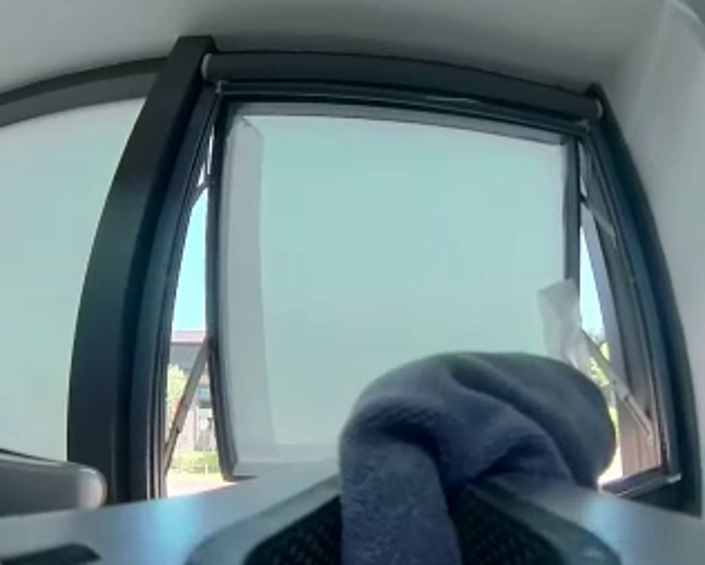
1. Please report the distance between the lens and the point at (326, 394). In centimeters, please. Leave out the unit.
69.5
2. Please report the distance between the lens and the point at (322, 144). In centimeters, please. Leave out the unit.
69.7
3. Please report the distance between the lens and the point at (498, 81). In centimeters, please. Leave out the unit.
58.4
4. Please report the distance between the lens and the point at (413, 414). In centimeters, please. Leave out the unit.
7.5
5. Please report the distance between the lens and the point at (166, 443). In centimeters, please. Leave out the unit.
46.1
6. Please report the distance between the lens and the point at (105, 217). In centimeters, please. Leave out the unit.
46.0
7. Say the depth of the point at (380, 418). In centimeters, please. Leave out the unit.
7.8
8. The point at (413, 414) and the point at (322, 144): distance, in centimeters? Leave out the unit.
70.8
